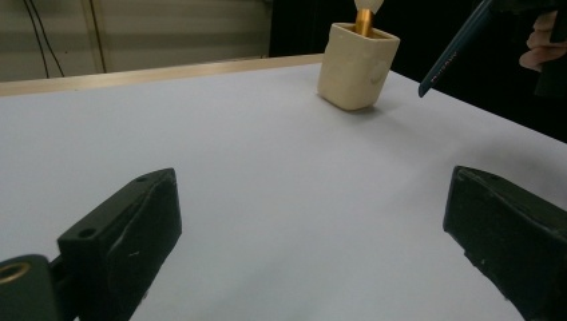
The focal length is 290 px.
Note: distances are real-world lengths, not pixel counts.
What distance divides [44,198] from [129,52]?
141.9 centimetres

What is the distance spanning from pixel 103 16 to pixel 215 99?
1217mm

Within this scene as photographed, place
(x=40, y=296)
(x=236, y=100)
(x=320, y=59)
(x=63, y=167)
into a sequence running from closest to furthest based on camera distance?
(x=40, y=296) < (x=63, y=167) < (x=236, y=100) < (x=320, y=59)

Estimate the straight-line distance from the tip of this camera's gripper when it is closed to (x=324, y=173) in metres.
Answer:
0.199

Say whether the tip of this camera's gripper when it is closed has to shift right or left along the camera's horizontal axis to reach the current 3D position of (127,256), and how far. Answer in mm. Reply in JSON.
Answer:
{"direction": "left", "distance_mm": 45}

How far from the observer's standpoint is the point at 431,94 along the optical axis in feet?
1.900

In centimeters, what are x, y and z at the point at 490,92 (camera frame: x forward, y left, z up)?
(82.8, -59.3, 19.5)

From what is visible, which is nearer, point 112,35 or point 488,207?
point 488,207

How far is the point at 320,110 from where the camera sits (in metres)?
0.431

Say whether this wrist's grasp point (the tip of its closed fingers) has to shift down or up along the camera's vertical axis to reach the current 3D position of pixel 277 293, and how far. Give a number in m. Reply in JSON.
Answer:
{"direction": "down", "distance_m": 0.082}

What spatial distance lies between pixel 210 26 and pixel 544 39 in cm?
159.9

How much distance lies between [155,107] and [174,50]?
1.358 metres

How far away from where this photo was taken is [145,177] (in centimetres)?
8.2

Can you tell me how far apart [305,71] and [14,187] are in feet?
1.503

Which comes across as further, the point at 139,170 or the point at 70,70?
the point at 70,70

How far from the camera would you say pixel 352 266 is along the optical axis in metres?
0.221

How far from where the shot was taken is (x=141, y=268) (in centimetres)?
7.1

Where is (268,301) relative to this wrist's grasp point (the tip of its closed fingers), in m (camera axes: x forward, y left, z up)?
(0.075, 0.020, -0.084)

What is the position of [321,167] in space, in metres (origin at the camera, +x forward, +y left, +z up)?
(0.317, -0.041, -0.008)

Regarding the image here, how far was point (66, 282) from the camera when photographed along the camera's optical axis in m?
0.057

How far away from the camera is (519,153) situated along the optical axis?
43.2 cm

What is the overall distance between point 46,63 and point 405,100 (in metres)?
1.406

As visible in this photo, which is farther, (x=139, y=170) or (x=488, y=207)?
(x=139, y=170)

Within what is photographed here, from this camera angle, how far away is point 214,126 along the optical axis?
0.346 meters

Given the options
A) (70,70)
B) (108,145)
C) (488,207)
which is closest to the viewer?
(488,207)

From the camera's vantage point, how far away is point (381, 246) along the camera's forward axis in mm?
242

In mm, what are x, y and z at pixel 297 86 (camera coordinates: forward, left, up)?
(492, -23, 126)
